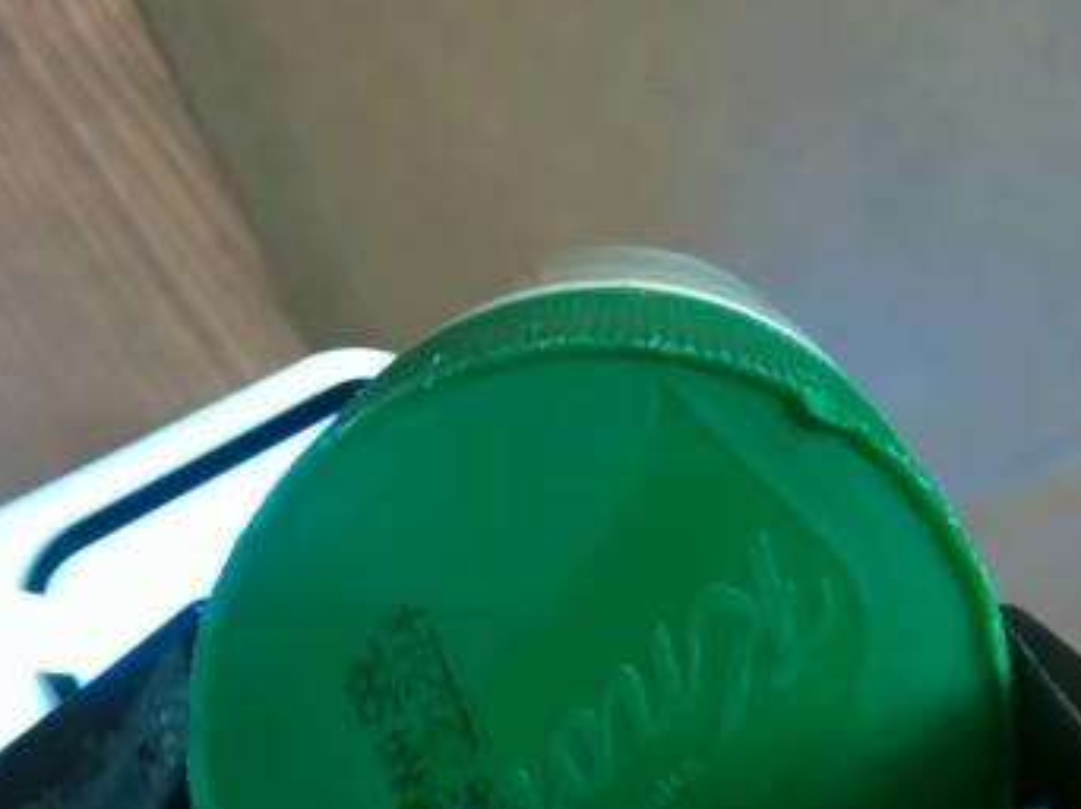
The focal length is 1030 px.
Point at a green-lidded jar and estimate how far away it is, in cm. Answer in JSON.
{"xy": [605, 630], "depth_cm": 7.8}
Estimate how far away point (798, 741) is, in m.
0.079
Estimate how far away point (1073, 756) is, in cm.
7.1
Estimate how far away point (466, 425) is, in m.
0.074
